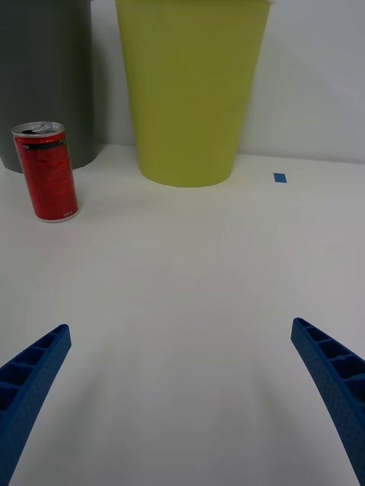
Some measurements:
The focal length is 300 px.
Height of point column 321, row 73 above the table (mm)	146
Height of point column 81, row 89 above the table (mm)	117
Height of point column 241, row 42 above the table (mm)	187
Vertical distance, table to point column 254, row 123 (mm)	58
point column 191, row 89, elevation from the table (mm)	137
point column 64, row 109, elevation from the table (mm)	94
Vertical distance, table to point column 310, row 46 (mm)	182
